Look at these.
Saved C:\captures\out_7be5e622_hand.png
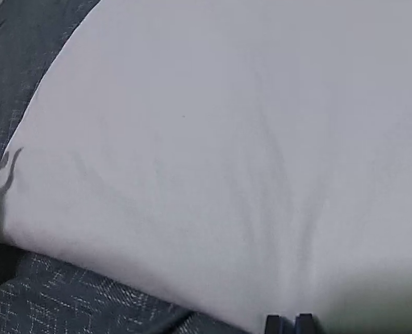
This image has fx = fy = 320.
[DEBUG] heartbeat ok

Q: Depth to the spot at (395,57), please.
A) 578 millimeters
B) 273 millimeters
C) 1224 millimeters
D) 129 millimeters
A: D)
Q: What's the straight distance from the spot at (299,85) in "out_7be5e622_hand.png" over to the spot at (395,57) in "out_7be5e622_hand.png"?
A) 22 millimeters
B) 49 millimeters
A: B)
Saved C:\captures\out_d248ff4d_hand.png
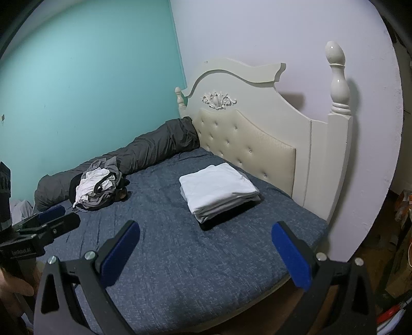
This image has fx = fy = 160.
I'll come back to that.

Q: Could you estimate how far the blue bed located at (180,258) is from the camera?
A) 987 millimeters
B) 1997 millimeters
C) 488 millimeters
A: C)
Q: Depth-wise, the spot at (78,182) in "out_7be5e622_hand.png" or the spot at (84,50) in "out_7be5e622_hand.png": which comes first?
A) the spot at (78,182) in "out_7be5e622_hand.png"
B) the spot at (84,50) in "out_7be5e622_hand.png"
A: A)
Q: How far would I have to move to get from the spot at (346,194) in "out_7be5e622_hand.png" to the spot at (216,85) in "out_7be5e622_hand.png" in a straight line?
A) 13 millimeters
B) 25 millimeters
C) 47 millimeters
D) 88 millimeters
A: D)
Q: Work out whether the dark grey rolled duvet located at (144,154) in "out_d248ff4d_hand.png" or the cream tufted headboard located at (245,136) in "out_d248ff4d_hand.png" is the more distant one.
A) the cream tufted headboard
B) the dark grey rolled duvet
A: B)
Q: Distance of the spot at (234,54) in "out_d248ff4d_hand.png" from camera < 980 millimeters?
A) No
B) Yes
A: B)
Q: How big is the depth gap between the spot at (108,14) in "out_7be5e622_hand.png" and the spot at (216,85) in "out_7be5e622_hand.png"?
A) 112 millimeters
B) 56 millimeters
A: A)
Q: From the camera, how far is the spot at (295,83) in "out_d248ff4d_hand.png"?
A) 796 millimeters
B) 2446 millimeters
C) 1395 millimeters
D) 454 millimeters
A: D)
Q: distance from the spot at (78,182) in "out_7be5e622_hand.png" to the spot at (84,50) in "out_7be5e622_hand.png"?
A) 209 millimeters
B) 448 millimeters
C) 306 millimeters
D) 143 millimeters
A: D)
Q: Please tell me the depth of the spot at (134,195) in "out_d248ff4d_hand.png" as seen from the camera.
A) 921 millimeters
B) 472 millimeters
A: A)
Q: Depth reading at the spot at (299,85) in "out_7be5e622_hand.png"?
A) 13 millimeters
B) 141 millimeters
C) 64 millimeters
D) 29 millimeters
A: B)
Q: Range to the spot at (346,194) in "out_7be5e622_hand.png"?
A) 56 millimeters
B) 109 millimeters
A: B)
